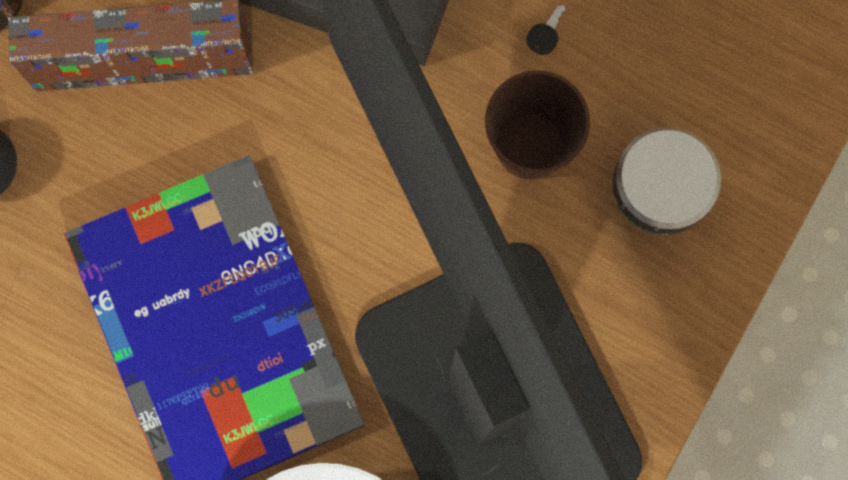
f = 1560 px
measured distance point <515, 307> to the book at <213, 328>: 1.6 ft
the box at <131, 45> depth from viewpoint: 4.0 ft
point <823, 157> camera distance: 4.3 ft
